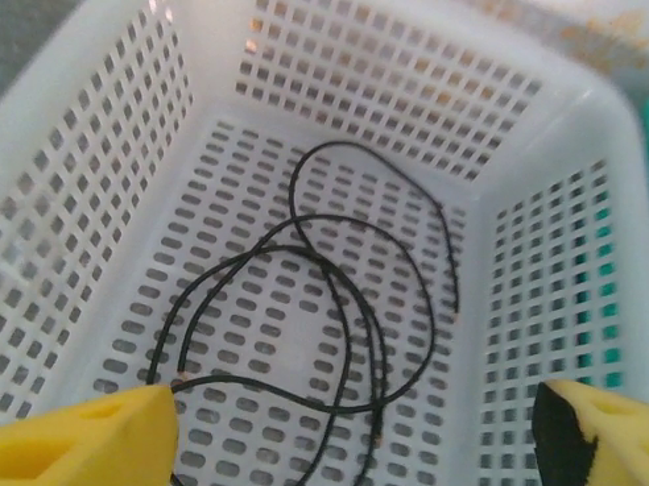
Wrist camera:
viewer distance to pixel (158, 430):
9.0 cm
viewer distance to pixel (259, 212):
29.5 cm
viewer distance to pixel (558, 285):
25.7 cm
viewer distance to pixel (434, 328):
28.9 cm
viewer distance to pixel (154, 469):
8.9 cm
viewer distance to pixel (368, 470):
25.2 cm
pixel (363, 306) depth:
27.9 cm
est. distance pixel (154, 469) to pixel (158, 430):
0.6 cm
